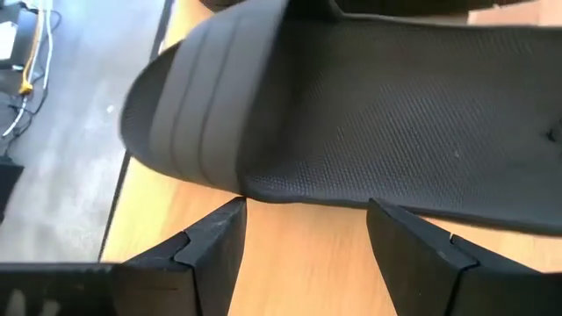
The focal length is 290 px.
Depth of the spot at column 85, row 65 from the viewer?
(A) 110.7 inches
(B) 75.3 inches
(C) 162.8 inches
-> (B) 75.3 inches
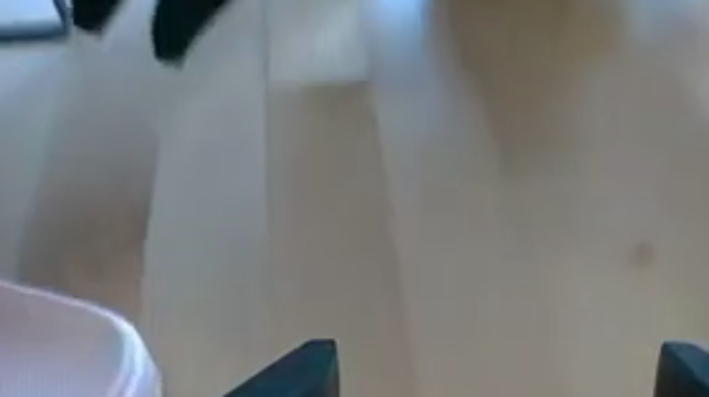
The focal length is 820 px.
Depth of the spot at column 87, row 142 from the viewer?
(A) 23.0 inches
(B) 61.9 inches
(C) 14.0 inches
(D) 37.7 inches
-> (C) 14.0 inches
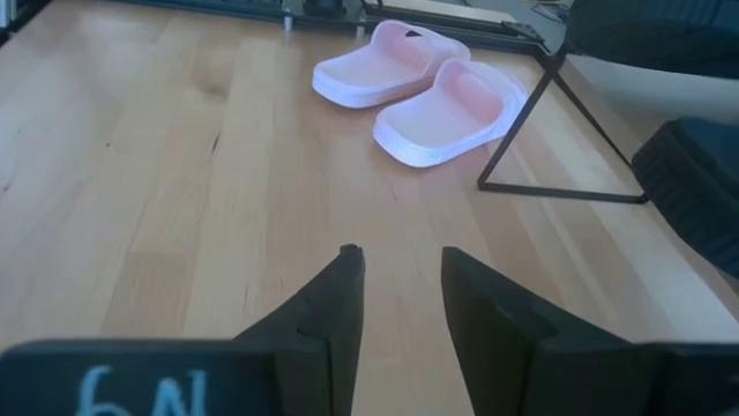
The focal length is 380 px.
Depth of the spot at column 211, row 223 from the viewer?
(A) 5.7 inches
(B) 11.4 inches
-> (B) 11.4 inches
